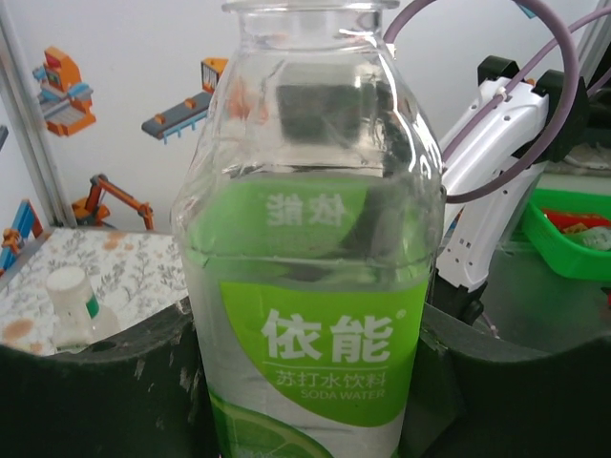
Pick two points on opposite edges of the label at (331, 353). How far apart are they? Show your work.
Real span ≈ 3.5 cm
Endpoints: (248, 355), (413, 353)
Span in the image = sqrt((413 - 248)^2 + (355 - 353)^2) = 165 px
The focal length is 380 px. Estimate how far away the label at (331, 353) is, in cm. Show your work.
Distance from the camera = focal length * real span / span in the image = 380 * 3.5 / 165 = 8.1 cm
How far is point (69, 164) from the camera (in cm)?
77.9
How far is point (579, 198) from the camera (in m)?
0.875
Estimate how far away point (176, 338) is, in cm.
7.9
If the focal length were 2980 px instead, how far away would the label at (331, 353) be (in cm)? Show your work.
Distance from the camera = focal length * real span / span in the image = 2980 * 3.5 / 165 = 63.2 cm
